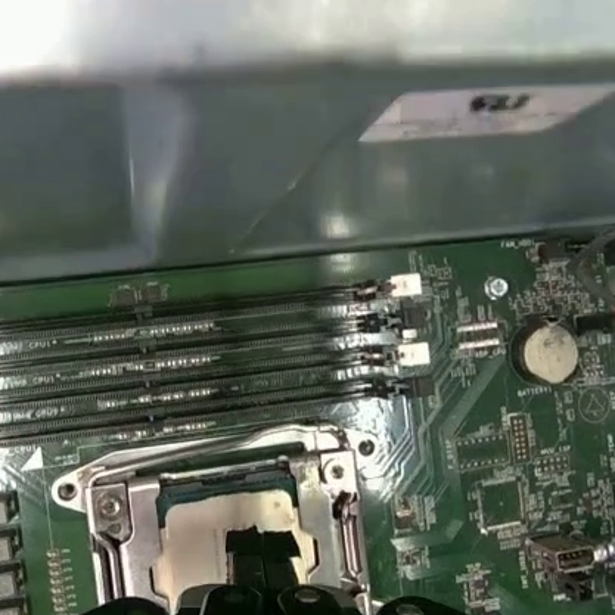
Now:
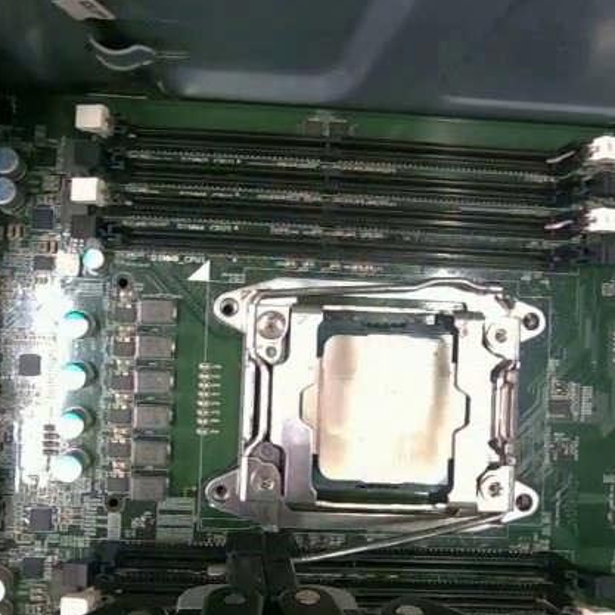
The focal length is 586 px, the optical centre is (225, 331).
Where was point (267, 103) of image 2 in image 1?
[75, 278]
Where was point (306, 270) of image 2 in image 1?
[139, 439]
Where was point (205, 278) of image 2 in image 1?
[39, 465]
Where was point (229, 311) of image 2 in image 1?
[68, 494]
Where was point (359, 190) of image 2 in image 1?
[179, 353]
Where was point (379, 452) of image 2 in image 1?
hidden
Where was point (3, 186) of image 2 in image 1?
out of view
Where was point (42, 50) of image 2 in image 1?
out of view
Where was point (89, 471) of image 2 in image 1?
out of view
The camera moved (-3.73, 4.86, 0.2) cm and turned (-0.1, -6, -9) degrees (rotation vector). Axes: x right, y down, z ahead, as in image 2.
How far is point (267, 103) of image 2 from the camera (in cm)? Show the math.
Match in image 1: (75, 278)
Lens distortion: small
Without the rotation = (75, 278) rotated by (0.1, 6, 9) degrees = (149, 260)
Shift in y = 260 - 103 = 157 px
Pixels from centre = 260 - 331 = -71 px
Depth = (focal length * move down - pixels from centre * move ahead) / shift = (586 * 4.86 - (-71) * 0.2) / 157 = (2847.96 - (-14.2)) / 157 = 2862.16 / 157 = 18.2 cm
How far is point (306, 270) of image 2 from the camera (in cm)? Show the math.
Match in image 1: (139, 439)
Lens distortion: small
Without the rotation = (139, 439) rotated by (0.1, 6, 9) degrees = (185, 427)
Shift in y = 427 - 270 = 157 px
Pixels from centre = 427 - 331 = 96 px
Depth = (focal length * move down - pixels from centre * move ahead) / shift = (586 * 4.86 - 96 * 0.2) / 157 = (2847.96 - 19.2) / 157 = 2828.76 / 157 = 18.0 cm
